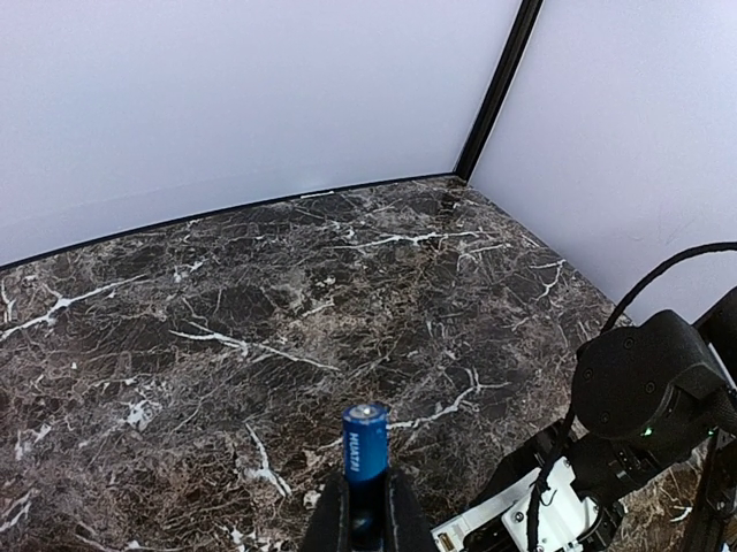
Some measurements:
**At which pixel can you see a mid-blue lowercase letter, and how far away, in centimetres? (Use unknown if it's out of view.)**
unknown

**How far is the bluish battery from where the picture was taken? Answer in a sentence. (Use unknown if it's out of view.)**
That's 8.4cm.

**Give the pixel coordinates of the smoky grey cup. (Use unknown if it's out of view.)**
unknown

